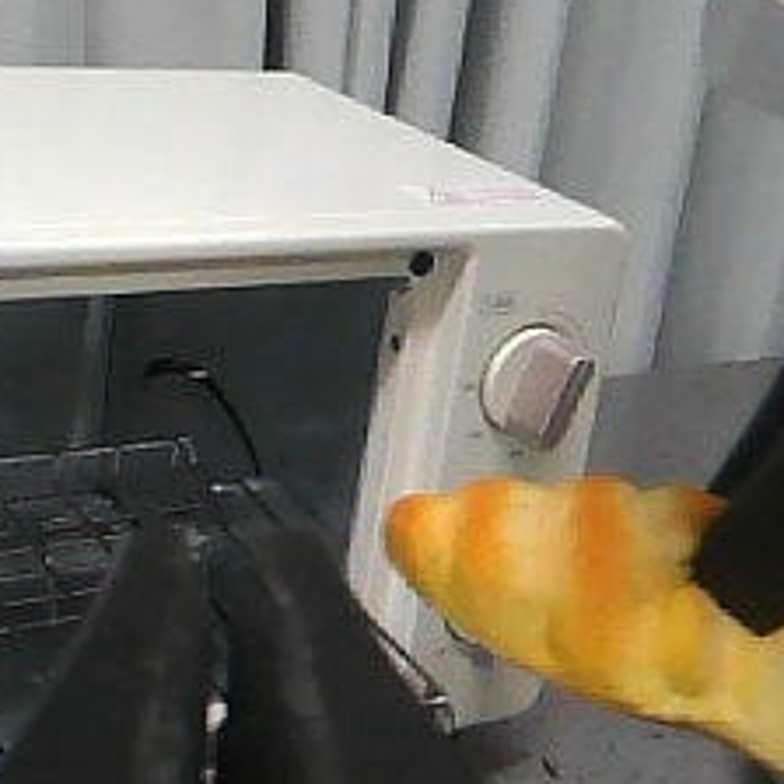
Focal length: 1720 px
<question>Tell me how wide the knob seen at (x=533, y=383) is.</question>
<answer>Around 2.9 cm across.</answer>
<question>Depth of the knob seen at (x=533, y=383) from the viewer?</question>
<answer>About 53.0 cm from the camera.</answer>
